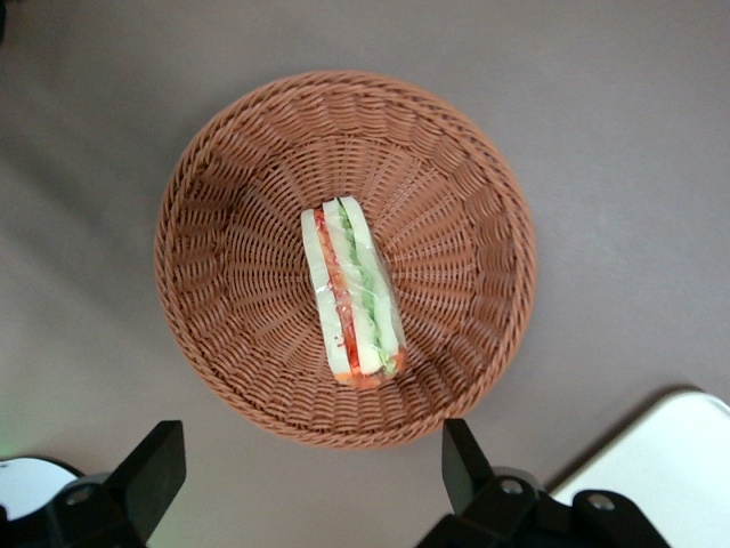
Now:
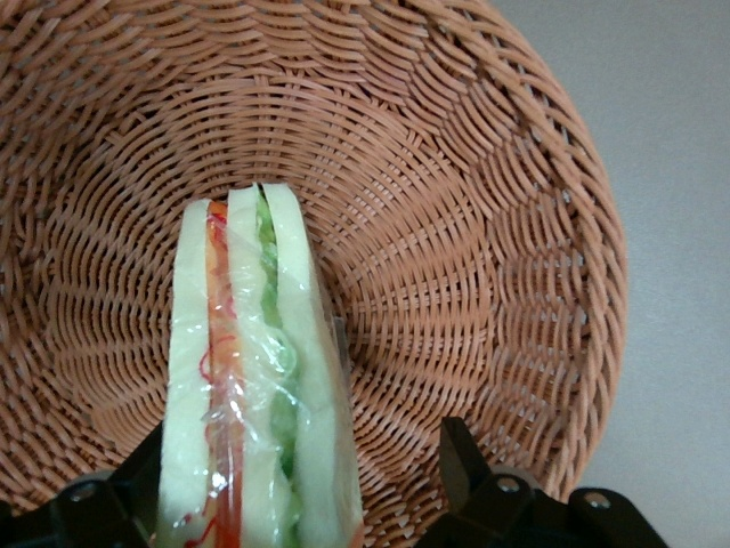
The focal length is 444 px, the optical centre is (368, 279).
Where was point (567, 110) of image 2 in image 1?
[487, 145]
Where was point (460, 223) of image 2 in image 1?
[448, 205]
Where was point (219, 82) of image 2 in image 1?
[309, 146]
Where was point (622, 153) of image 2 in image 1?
[539, 153]
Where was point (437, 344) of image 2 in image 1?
[443, 274]
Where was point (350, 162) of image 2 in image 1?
[384, 179]
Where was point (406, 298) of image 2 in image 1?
[423, 250]
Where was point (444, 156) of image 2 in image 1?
[435, 169]
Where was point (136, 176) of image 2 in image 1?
[270, 201]
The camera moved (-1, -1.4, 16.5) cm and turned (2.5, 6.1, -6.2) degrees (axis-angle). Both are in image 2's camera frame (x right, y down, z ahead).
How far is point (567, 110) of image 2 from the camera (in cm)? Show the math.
Same point in image 1: (487, 145)
Lens distortion: small
Without the rotation = (487, 145) rotated by (-2.5, -6.1, 6.2) degrees = (449, 179)
Shift in x = 449 - 567 = -118 px
Pixels from centre = 449 - 368 = 81 px
Depth = (focal length * move right - pixels from centre * move ahead) / shift = (444 * (-1) - 81 * 16.5) / (-118) = (-444 - 1336.5) / (-118) = -1780.5 / (-118) = 15.1 cm
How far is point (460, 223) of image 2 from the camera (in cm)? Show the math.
Same point in image 1: (448, 205)
Lens distortion: small
Without the rotation = (448, 205) rotated by (-2.5, -6.1, 6.2) degrees = (406, 232)
Shift in x = 406 - 460 = -54 px
Pixels from centre = 406 - 368 = 38 px
Depth = (focal length * move right - pixels from centre * move ahead) / shift = (444 * (-1) - 38 * 16.5) / (-54) = (-444 - 627) / (-54) = -1071 / (-54) = 19.8 cm
